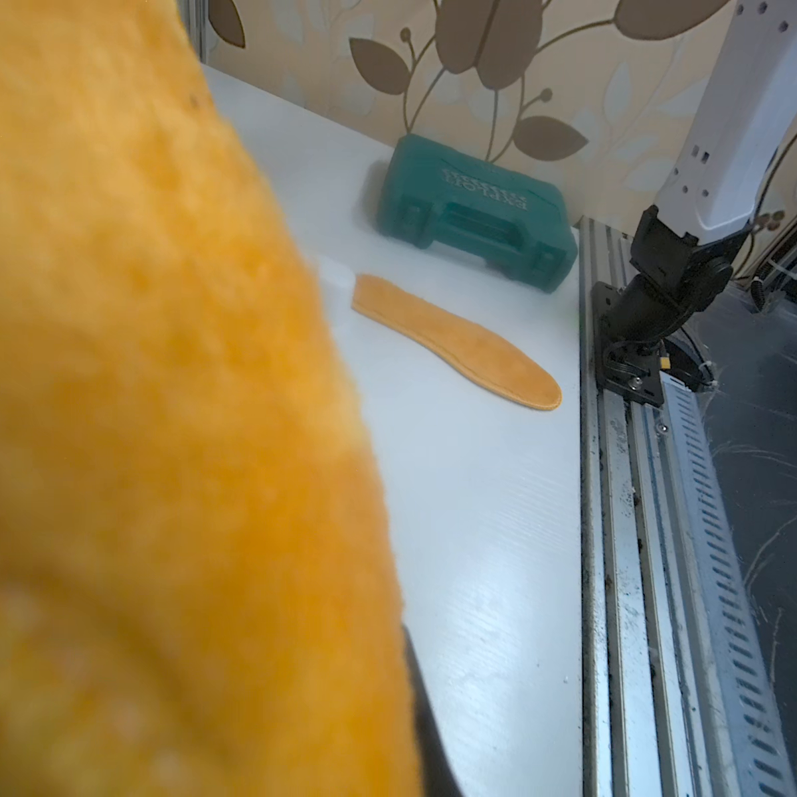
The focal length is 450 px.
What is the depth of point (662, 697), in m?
0.278
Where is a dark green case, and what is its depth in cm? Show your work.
Pixel: (454, 200)
Endpoints: (386, 179), (576, 249)
Span in pixels = sqrt((576 - 386)^2 + (249 - 179)^2) = 202 px
Physical span ≈ 23.6 cm
Depth = focal length * physical span / span in pixels = 450 * 23.6 / 202 = 52.6 cm
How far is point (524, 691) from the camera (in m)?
0.261
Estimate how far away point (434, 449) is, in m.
0.354
